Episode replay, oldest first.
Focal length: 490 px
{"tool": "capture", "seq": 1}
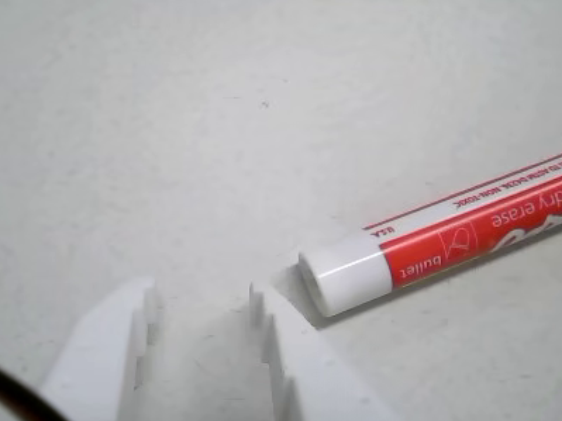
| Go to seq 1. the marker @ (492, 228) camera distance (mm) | 130 |
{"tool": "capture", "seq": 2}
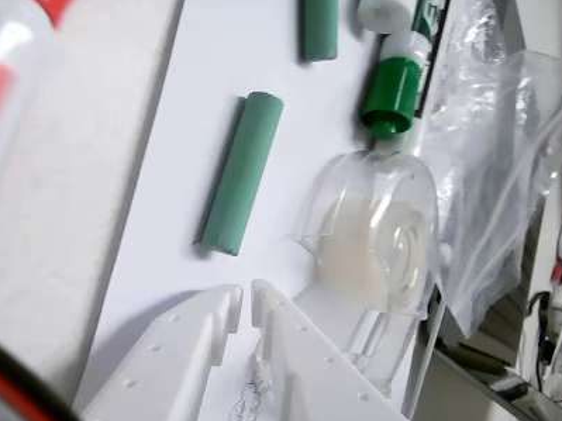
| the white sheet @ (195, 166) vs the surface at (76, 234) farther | white sheet @ (195, 166) |
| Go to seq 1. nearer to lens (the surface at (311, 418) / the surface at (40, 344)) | surface at (311, 418) |
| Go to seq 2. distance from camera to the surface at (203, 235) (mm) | 119 |
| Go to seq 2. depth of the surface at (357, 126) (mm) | 188 |
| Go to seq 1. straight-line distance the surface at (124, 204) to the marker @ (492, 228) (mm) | 96 |
